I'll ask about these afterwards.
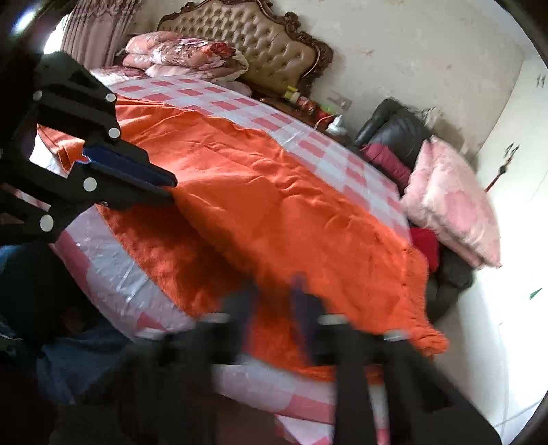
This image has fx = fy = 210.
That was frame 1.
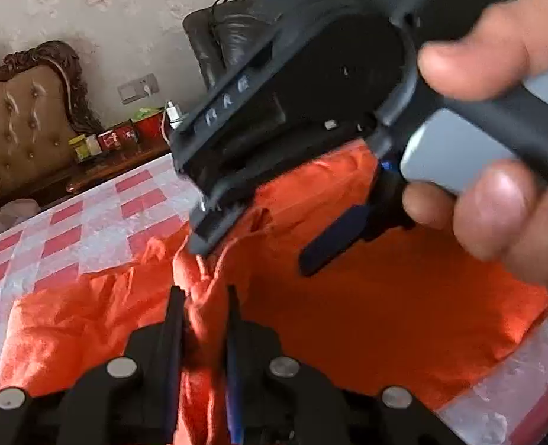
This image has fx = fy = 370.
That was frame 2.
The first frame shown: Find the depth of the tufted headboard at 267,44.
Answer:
About 1189 millimeters.
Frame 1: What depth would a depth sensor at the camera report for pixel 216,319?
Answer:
About 73 millimeters.
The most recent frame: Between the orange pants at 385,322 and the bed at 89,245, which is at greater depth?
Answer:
The bed.
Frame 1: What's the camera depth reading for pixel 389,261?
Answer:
About 215 millimeters.
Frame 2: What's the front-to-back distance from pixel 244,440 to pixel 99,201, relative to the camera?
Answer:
About 422 millimeters.
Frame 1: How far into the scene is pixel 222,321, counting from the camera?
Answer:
About 71 millimeters.
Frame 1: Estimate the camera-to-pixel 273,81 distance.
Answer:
About 1338 millimeters.
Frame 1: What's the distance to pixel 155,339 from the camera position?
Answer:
About 59 millimeters.
